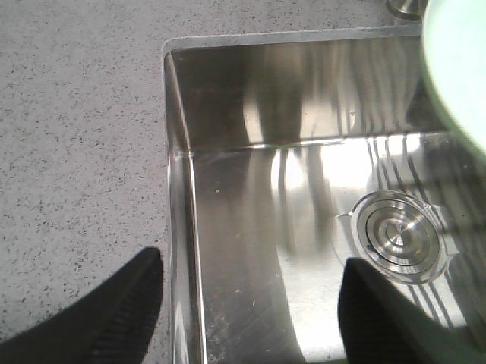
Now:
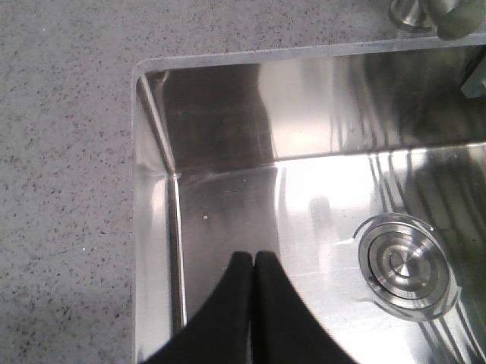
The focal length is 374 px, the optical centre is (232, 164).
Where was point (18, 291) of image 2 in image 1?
[72, 220]
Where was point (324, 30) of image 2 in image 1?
[330, 17]
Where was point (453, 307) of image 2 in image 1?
[442, 273]
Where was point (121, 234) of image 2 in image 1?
[157, 178]
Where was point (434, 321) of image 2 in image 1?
[424, 284]
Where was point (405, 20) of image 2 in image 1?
[401, 9]
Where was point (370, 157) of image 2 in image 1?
[368, 140]
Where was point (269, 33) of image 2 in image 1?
[281, 18]
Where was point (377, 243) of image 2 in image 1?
[373, 216]
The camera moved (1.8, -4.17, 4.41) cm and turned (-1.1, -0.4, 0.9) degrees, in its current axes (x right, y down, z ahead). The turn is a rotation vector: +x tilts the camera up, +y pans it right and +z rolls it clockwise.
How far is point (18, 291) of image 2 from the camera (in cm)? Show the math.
In image 1: (72, 220)
Lens distortion: small
Without the rotation = (72, 220) rotated by (1.1, 0.4, -0.9) degrees = (76, 215)
Parallax in y = 215 − 291 = -76 px
Pixels from centre = 215 − 164 = 51 px
Depth = (focal length × move down − pixels from centre × move ahead) ÷ parallax = (374 × (-4.17) − 51 × 4.41) ÷ (-76) = (-1559.58 − 224.91) ÷ (-76) = -1784.49 ÷ (-76) = 23.5 cm
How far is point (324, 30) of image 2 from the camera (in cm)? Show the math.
In image 1: (330, 17)
Lens distortion: small
Without the rotation = (330, 17) rotated by (1.1, 0.4, -0.9) degrees = (331, 7)
Parallax in y = 7 − 30 = -23 px
Pixels from centre = 7 − 164 = -157 px
Depth = (focal length × move down − pixels from centre × move ahead) ÷ parallax = (374 × (-4.17) − (-157) × 4.41) ÷ (-23) = (-1559.58 − (-692.37)) ÷ (-23) = -867.21 ÷ (-23) = 37.7 cm
